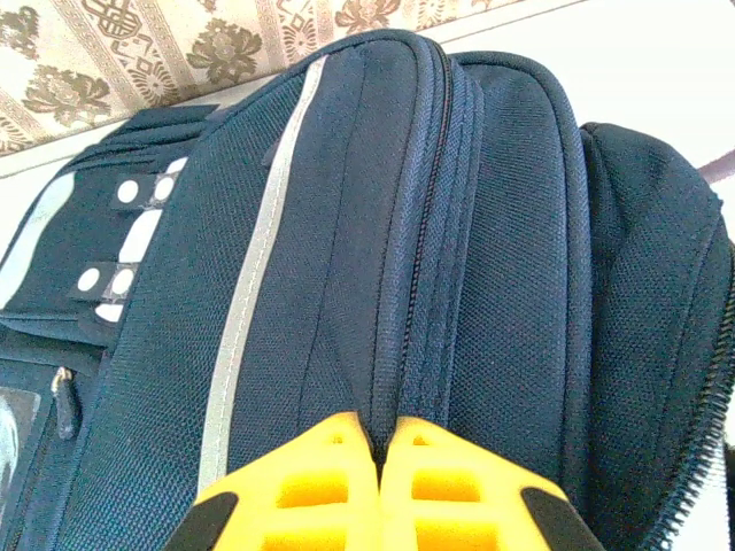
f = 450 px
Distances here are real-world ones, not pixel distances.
distance from pixel (518, 288) to pixel (125, 110) is roughly 0.445 m
The distance from the camera to pixel (636, 20) is 0.466 m.
The camera sees pixel (45, 84) at a depth of 0.368 m.
Weighing pixel (426, 495) against pixel (161, 56) for camera distance, the nearer is pixel (426, 495).
Comparing pixel (518, 288) and pixel (125, 110), the smaller distance from the camera belongs to pixel (518, 288).
From the viewpoint of this photo, pixel (492, 405) is 0.098 m away.
